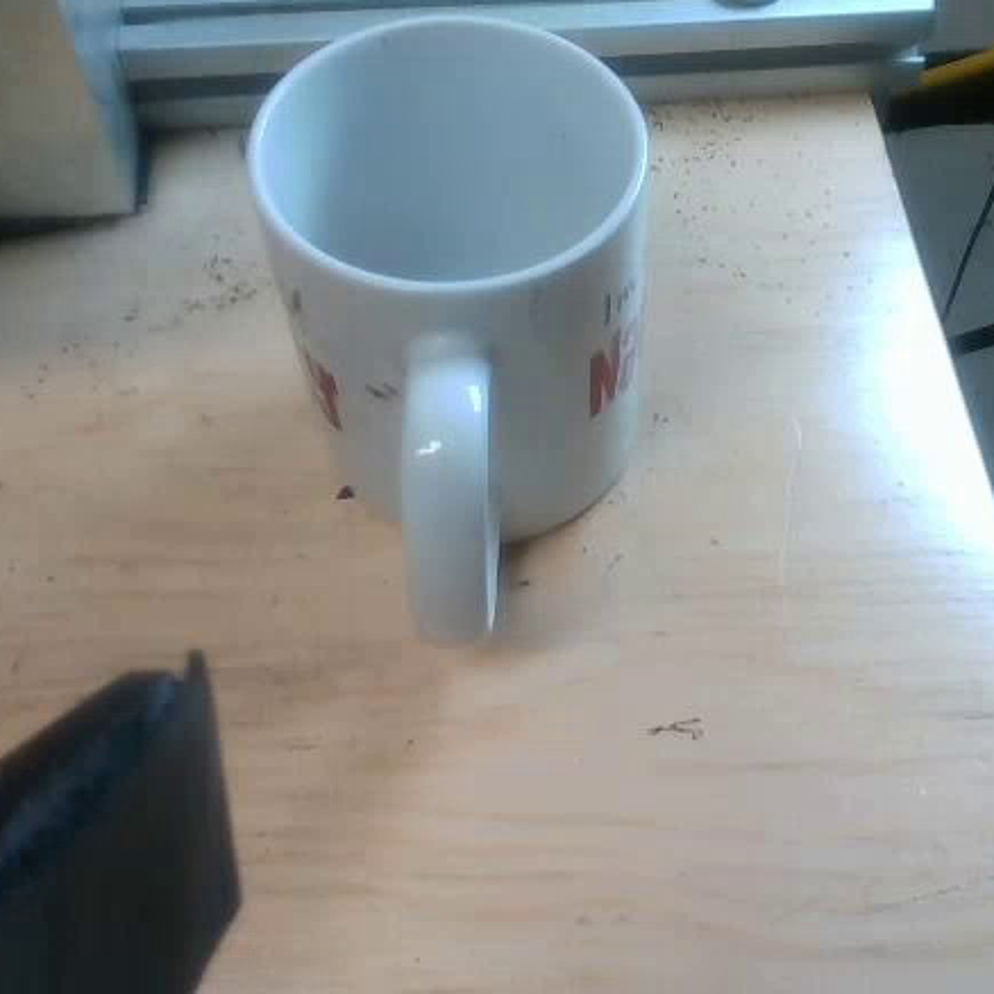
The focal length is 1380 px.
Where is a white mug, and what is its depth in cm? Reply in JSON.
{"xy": [452, 246], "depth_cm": 35.9}
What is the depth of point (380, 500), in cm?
34.1
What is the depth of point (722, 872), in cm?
29.8
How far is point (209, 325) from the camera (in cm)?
37.6
